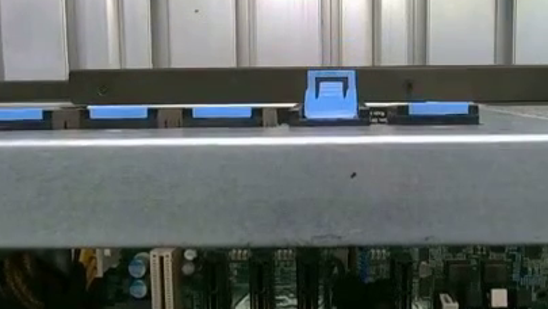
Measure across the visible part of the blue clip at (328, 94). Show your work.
True size ≈ 1.1 cm
Edge pixels: (305, 94), (356, 94)
Apparent size = 356 − 305 = 51 px
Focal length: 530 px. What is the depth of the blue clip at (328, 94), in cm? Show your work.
Depth = focal length × true size / apparent size = 530 × 1.1 / 51 = 11.4 cm
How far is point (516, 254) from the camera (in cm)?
23.4
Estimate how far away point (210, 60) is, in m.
0.247
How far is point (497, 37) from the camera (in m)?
0.247
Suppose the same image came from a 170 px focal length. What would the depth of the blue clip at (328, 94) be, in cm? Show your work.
Depth = focal length × true size / apparent size = 170 × 1.1 / 51 = 3.7 cm
